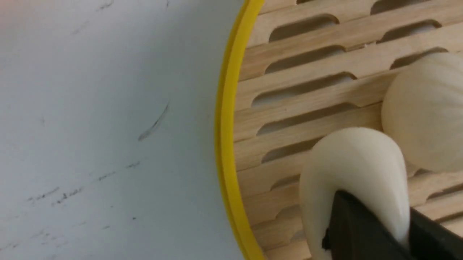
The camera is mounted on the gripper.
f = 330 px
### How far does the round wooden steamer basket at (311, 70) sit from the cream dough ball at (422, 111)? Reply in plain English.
About 0.053 metres.

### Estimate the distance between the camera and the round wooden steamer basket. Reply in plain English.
I'd say 0.165 metres.

